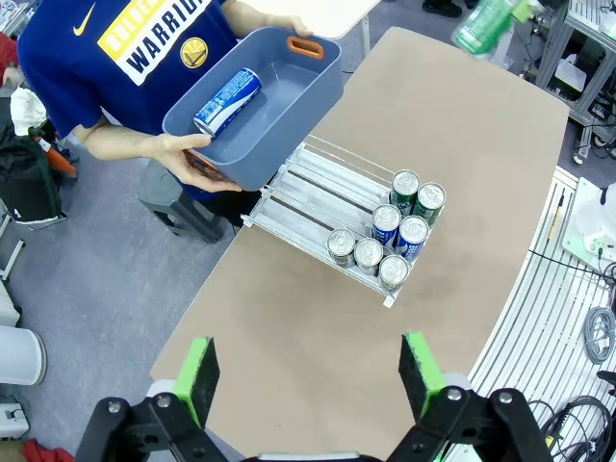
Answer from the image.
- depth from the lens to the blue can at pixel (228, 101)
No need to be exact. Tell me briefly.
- 552 mm or so.
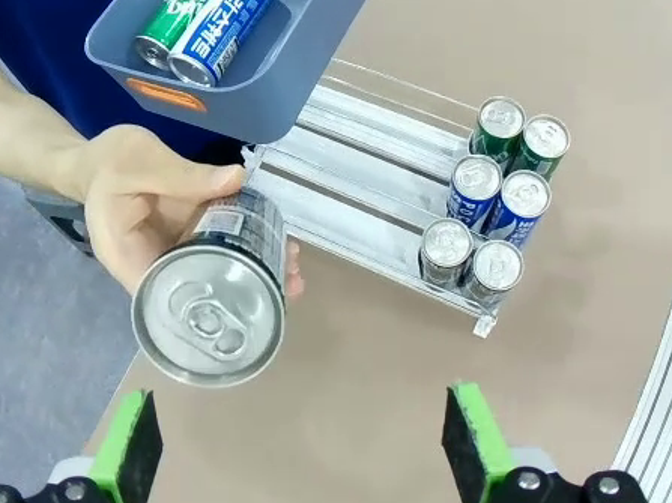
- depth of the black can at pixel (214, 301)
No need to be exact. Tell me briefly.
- 246 mm or so.
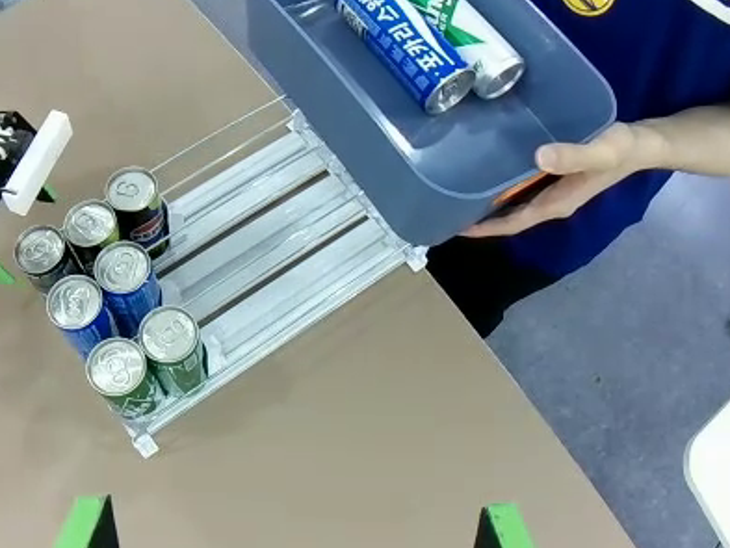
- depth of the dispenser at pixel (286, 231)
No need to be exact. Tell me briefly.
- 759 mm or so.
